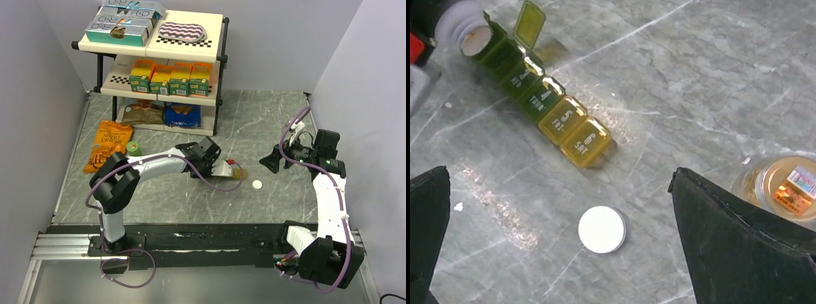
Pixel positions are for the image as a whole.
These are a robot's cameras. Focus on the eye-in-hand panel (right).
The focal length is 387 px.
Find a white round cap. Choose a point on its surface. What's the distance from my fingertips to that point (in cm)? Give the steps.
Where the fingertips would meet: at (561, 177), depth ≈ 14.9 cm
White round cap: at (602, 229), depth ≈ 32.3 cm
Ahead = object depth - fingertip depth = 32.3 - 14.9 = 17.4 cm
Right of the fingertips ≈ 2.8 cm
Down from the fingertips ≈ 6.6 cm
Straight-line distance = √(ahead² + right² + down²) = √(17.4² + 2.8² + 6.6²) = 18.8 cm
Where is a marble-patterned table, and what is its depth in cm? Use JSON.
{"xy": [725, 14], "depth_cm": 35.6}
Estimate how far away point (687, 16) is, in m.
0.36
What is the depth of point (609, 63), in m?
0.37
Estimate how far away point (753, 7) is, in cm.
35.1
